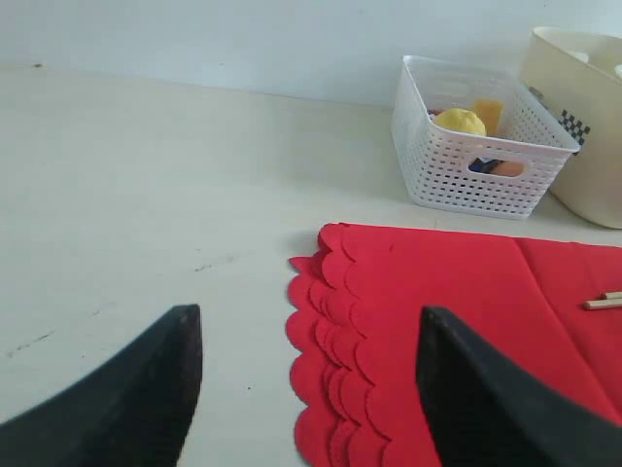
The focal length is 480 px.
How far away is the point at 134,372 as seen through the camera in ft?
0.275

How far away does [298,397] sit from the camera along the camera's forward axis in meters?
0.295

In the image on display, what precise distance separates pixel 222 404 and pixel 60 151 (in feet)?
1.039

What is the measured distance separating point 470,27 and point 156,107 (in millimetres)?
411

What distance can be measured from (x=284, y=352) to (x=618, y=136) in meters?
0.379

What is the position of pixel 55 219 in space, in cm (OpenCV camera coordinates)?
(-20.5, 0.6, 39.0)

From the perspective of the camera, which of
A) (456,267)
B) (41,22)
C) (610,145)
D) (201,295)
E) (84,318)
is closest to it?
(84,318)

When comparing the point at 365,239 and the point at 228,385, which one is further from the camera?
the point at 365,239

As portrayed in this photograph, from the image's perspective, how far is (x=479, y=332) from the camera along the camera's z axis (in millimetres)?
356

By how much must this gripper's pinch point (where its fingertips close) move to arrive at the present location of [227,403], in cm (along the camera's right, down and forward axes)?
(-5.0, 8.1, 16.5)

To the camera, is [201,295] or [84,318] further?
[201,295]

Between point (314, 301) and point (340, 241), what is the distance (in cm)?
6.3

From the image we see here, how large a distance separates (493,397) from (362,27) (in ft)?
1.972

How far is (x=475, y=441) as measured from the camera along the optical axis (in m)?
0.085

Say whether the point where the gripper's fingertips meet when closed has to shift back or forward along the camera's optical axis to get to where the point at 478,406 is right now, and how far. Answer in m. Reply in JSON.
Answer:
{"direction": "back", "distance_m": 0.035}

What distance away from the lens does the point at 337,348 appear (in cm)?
32.6

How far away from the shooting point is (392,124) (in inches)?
24.37

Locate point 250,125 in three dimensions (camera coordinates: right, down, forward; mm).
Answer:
(-71, -103, 576)

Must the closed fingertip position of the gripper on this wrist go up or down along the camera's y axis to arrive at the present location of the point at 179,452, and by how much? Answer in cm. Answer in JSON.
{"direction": "down", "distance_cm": 2.0}

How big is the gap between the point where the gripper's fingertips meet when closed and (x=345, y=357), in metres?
0.212

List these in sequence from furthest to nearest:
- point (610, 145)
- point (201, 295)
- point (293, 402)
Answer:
point (610, 145) → point (201, 295) → point (293, 402)

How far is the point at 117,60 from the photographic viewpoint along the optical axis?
2.038 feet

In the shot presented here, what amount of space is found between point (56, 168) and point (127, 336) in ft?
0.700

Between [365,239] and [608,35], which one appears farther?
[608,35]

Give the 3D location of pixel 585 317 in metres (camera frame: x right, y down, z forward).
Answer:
(0.220, 0.084, 0.385)

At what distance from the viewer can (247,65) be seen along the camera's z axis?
0.635 metres

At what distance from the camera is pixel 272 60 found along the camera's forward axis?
63.4cm
